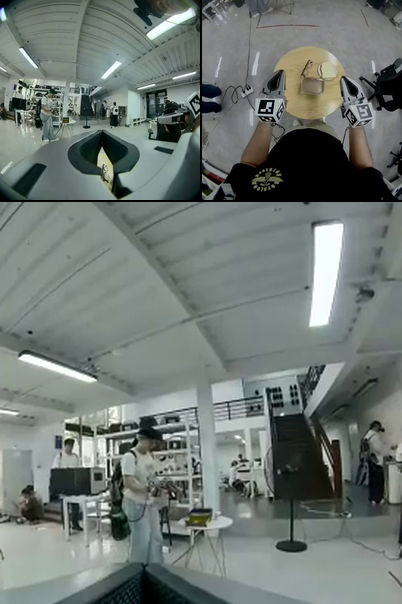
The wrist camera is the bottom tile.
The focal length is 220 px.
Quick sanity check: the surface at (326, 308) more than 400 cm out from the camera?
No
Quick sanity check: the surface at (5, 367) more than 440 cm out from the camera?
No
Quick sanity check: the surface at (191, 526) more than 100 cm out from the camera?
Yes
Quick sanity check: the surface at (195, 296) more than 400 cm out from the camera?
No
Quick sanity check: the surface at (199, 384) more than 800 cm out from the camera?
No
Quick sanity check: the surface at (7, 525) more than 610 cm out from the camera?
No
